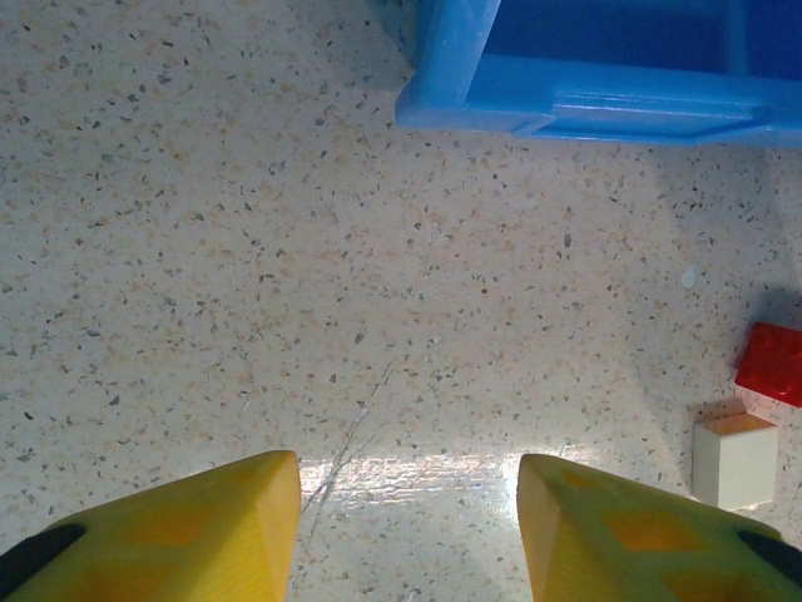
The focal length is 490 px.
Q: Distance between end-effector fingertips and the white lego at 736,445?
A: 198 millimeters.
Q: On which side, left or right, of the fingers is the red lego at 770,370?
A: right
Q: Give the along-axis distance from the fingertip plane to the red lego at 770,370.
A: 113 millimeters.
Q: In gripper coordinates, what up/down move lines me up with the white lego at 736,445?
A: 85 millimeters down.
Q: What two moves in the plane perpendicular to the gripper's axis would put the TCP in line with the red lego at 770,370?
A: 161 millimeters right and 53 millimeters down.
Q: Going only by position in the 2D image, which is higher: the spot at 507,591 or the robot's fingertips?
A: The robot's fingertips.
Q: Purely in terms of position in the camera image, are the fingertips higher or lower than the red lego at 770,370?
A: Lower.
